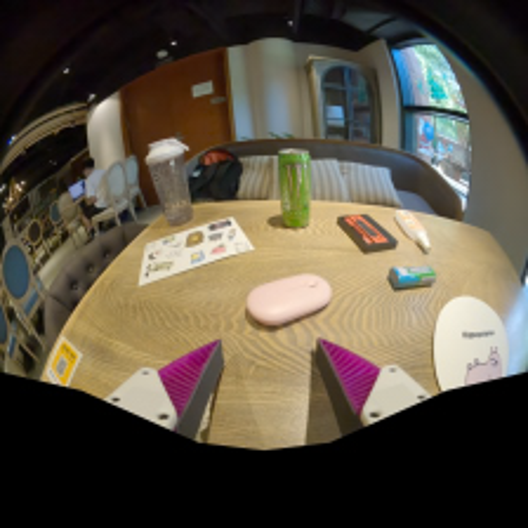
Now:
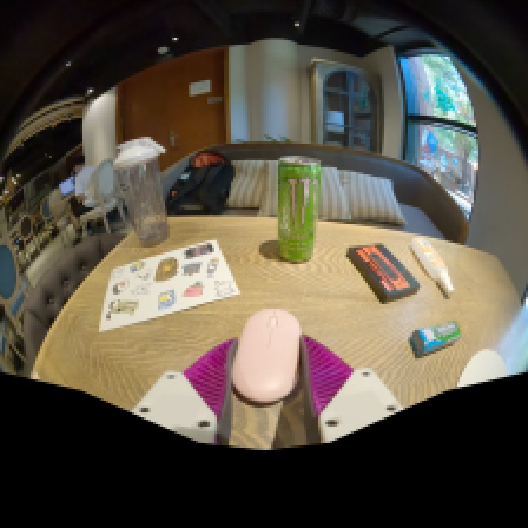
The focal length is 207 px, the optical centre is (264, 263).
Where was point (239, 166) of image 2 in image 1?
[246, 162]
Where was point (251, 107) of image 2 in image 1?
[253, 105]
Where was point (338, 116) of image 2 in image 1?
[337, 111]
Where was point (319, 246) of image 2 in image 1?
[315, 218]
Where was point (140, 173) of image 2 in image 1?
[169, 167]
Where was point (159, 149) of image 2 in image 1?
[183, 148]
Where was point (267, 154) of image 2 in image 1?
[271, 149]
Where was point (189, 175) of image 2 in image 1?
[200, 172]
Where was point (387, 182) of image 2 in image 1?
[385, 171]
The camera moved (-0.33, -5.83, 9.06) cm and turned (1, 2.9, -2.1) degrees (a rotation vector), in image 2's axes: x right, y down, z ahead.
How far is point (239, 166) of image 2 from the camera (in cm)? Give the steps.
In image 1: (246, 162)
Lens distortion: too large to triangulate
Depth by eye ≈ 123.2 cm
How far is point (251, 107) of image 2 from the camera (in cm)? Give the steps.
In image 1: (253, 105)
Lens distortion: too large to triangulate
Depth by eye ≈ 206.0 cm
